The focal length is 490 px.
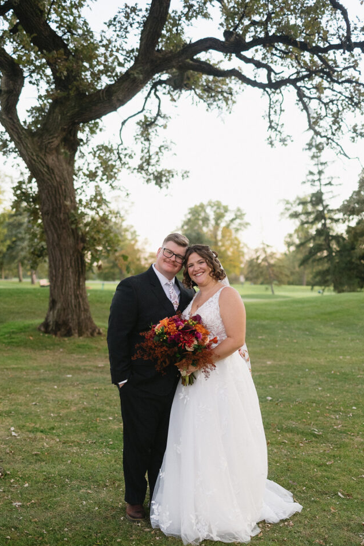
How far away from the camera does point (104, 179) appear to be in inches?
620

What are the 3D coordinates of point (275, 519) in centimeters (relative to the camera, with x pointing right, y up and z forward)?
(89, -236, 467)

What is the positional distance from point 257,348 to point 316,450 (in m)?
9.53

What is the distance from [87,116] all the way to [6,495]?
11.9 meters

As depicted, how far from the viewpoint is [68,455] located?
20.9ft

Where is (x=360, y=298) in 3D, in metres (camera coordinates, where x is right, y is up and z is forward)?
(9.51, -1.33, 26.11)

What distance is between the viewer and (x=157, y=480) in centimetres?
468

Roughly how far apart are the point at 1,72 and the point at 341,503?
14.2m

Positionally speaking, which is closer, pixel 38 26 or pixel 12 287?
pixel 38 26

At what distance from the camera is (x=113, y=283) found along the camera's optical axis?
5722 cm

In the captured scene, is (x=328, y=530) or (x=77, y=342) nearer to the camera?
(x=328, y=530)

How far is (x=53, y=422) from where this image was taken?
7744 mm

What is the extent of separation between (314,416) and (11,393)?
563cm

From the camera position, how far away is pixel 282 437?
730 centimetres

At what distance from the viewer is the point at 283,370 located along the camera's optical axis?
41.0 feet

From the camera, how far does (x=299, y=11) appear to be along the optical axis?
13.1 m

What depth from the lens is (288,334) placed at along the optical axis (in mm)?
19399

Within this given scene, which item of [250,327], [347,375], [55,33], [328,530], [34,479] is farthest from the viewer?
[250,327]

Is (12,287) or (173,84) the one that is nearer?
(173,84)

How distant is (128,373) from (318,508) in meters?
2.40

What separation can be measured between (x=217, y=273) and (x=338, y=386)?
714cm

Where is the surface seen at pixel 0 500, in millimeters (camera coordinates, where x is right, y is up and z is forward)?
(-1846, -2311, 4964)

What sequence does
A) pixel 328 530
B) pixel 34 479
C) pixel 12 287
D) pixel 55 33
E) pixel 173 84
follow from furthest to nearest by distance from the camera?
pixel 12 287
pixel 173 84
pixel 55 33
pixel 34 479
pixel 328 530
